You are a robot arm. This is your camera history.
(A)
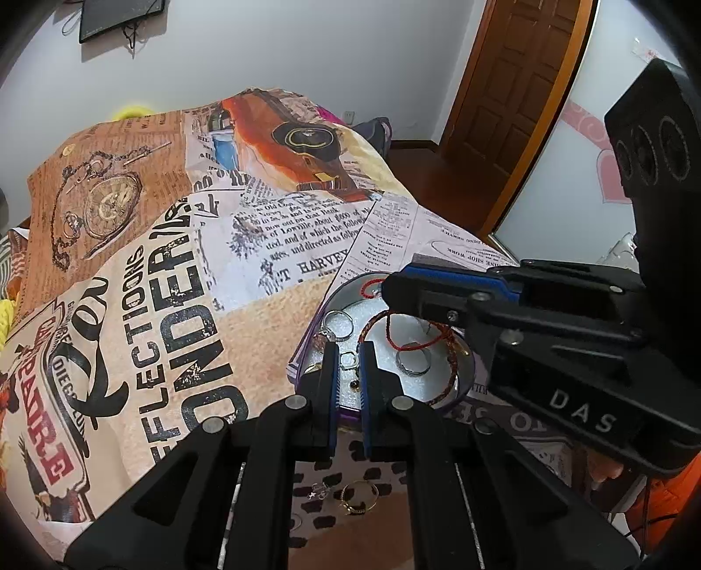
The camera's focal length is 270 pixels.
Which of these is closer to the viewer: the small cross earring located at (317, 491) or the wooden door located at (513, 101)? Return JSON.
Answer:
{"result": "small cross earring"}
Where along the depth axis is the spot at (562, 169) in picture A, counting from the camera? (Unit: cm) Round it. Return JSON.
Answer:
{"result_cm": 74}
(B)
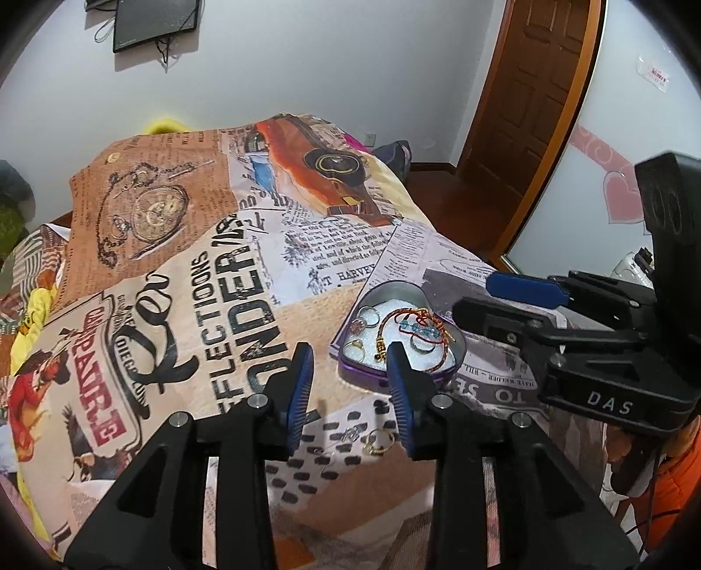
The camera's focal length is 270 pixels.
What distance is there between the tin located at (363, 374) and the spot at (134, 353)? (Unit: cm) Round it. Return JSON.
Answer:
{"result_cm": 22}
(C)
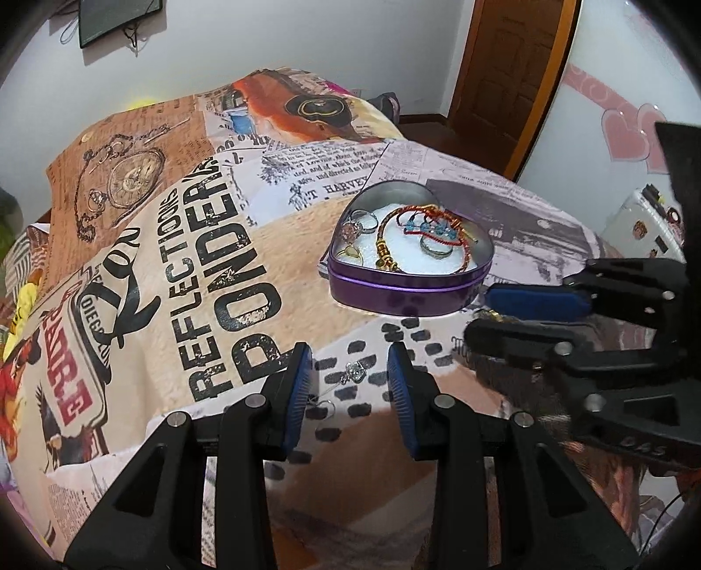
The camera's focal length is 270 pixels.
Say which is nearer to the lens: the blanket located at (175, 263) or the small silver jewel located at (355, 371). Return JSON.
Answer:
{"result": "small silver jewel"}
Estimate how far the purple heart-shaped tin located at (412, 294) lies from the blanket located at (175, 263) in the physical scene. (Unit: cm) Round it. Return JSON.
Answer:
{"result_cm": 17}
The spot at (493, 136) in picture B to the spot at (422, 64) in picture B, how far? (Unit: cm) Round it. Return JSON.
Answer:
{"result_cm": 75}
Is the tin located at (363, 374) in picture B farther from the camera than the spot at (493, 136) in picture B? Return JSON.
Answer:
{"result": false}
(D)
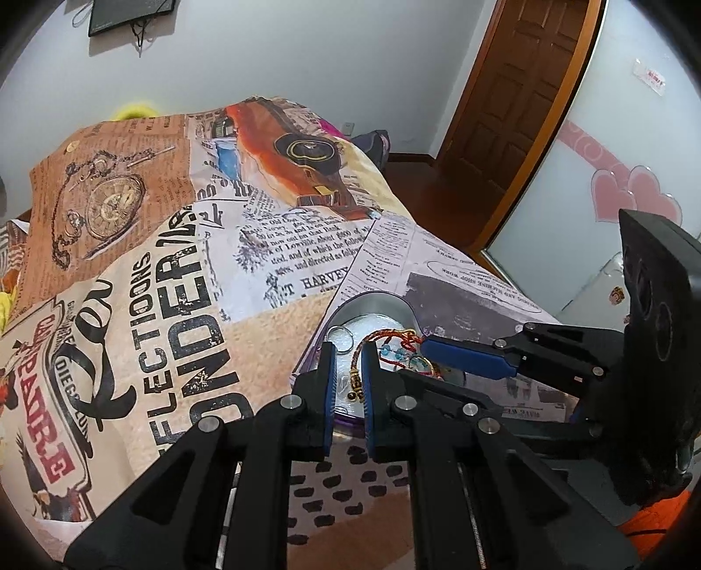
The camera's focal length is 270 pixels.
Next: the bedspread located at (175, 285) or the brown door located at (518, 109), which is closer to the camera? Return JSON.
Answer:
{"result": "bedspread"}
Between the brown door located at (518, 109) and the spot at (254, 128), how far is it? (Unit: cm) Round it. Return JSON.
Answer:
{"result_cm": 167}
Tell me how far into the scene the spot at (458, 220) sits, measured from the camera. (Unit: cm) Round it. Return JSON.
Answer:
{"result_cm": 158}
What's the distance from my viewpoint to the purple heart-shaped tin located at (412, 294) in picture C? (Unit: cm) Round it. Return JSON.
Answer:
{"result_cm": 14}
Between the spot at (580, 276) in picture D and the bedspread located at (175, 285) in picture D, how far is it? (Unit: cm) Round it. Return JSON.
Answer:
{"result_cm": 125}
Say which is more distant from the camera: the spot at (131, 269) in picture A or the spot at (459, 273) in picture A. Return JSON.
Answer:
{"result": "spot at (131, 269) in picture A"}
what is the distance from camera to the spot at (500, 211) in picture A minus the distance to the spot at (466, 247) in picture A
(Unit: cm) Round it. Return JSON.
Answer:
{"result_cm": 81}
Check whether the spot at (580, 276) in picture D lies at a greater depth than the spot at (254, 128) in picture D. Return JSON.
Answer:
{"result": true}
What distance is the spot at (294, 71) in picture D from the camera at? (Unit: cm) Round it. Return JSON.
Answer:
{"result_cm": 102}
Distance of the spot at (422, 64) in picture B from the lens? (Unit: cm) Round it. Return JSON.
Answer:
{"result_cm": 124}
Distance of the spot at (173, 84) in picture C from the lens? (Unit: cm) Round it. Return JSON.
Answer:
{"result_cm": 77}
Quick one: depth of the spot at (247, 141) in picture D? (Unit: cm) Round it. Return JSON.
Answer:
{"result_cm": 52}
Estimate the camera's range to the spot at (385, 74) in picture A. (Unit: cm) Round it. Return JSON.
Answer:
{"result_cm": 129}
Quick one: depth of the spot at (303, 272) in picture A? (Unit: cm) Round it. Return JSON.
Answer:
{"result_cm": 21}
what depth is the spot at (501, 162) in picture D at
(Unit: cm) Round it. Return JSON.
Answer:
{"result_cm": 150}
